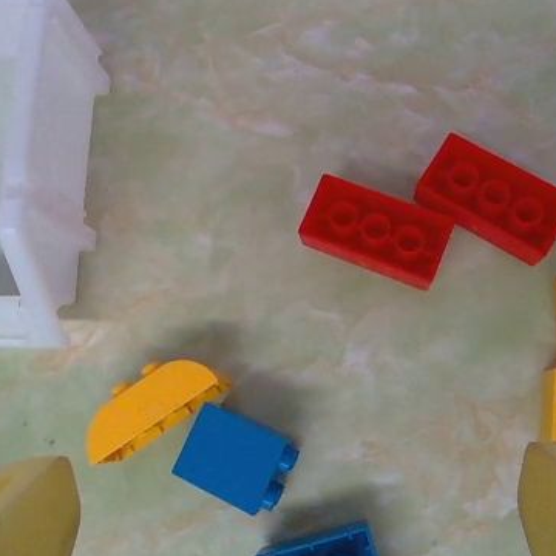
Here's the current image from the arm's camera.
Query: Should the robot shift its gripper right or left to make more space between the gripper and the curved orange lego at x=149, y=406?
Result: right
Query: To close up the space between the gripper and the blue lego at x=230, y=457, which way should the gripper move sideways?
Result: left
